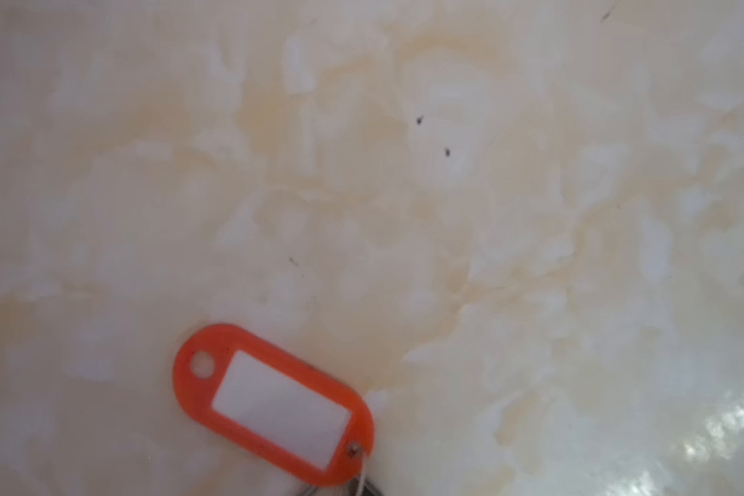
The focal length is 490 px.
<question>Next: overall length of the orange-tagged key near x=249, y=390. Tell me briefly.</question>
<answer>The maximum extent of the orange-tagged key near x=249, y=390 is roughly 0.049 meters.</answer>
<question>Could you estimate how far the orange-tagged key near x=249, y=390 is from the camera? Tell me briefly.</question>
<answer>The orange-tagged key near x=249, y=390 appears at a camera distance of 0.113 meters.</answer>
<question>width check, the orange-tagged key near x=249, y=390 vs 0.04 meters: is it wider
Answer yes or no.</question>
<answer>no</answer>
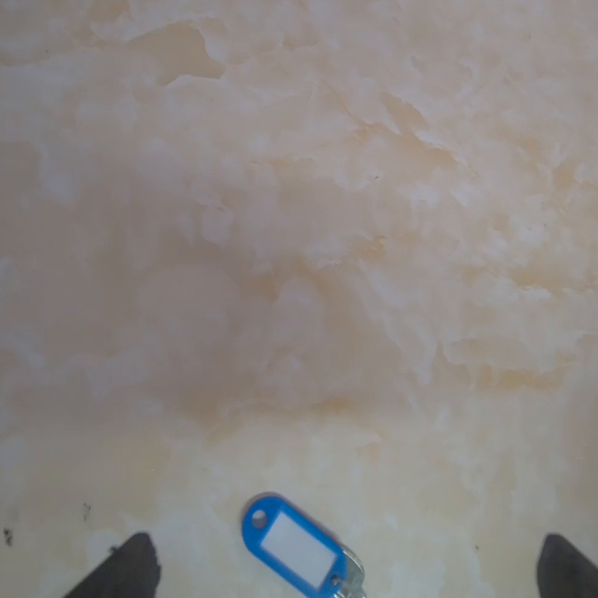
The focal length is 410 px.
<question>Next: overall length of the blue tag near x=286, y=541. Tell me briefly.</question>
<answer>The maximum extent of the blue tag near x=286, y=541 is roughly 0.049 meters.</answer>
<question>Could you estimate how far the blue tag near x=286, y=541 is from the camera? Tell me briefly.</question>
<answer>The blue tag near x=286, y=541 appears at a camera distance of 0.170 meters.</answer>
